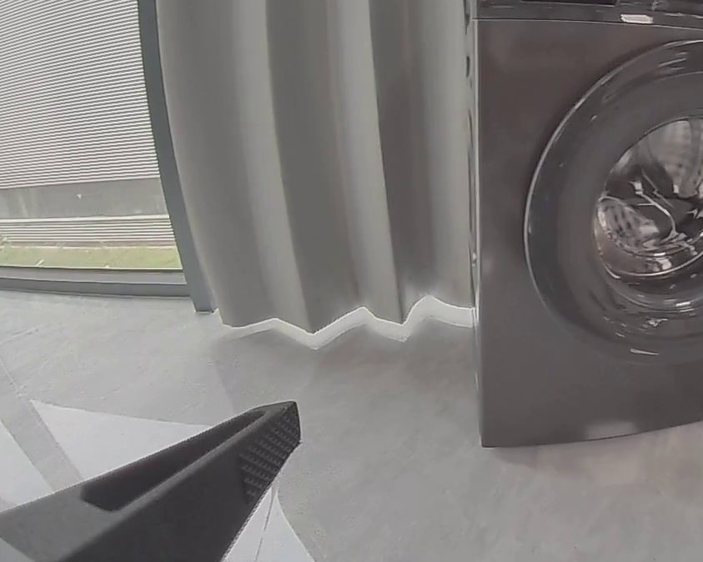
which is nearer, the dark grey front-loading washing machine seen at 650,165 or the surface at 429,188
the dark grey front-loading washing machine seen at 650,165
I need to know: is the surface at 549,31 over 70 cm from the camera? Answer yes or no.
no
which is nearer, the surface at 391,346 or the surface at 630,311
the surface at 630,311
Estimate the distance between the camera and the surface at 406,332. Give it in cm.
approximately 113.5 cm
